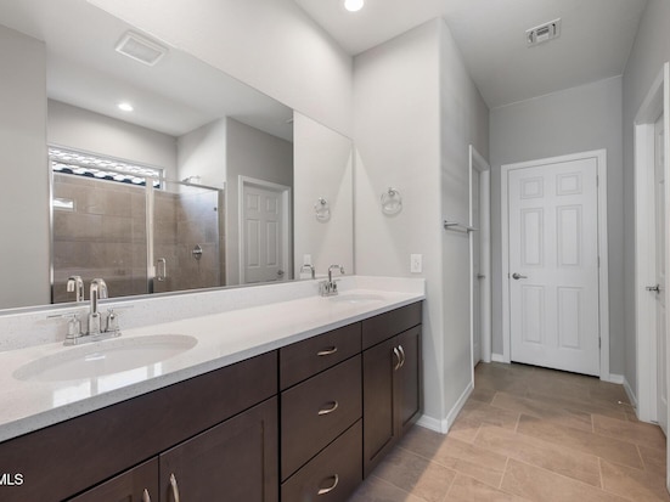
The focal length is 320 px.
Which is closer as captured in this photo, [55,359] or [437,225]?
[55,359]

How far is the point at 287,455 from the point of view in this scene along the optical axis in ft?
3.69

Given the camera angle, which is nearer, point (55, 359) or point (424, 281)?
point (55, 359)

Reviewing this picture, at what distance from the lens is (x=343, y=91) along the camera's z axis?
2.49 meters

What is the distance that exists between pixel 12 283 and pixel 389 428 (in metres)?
1.77

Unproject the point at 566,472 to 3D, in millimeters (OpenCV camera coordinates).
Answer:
(1233, 1183, 1747)

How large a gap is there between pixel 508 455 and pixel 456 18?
110 inches

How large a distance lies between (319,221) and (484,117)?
2.35 metres

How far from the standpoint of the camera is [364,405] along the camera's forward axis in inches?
61.4

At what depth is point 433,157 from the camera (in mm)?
2167

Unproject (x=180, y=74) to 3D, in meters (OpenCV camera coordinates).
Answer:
(-0.71, -0.81, 1.46)

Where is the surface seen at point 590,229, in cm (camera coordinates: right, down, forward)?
(237, -20, 304)

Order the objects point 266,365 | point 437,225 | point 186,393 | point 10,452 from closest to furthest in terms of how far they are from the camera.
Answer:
point 10,452 < point 186,393 < point 266,365 < point 437,225

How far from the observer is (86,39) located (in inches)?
46.0

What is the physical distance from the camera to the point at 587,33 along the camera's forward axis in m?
2.38

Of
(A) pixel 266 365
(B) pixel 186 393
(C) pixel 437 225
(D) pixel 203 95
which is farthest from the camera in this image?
(C) pixel 437 225

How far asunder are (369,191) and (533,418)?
200 cm

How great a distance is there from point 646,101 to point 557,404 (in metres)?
2.18

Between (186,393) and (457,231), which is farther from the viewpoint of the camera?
(457,231)

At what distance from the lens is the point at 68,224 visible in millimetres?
1103

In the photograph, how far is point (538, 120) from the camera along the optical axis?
3301 millimetres

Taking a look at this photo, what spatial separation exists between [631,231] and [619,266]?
1.68 feet

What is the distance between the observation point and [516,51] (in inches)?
101
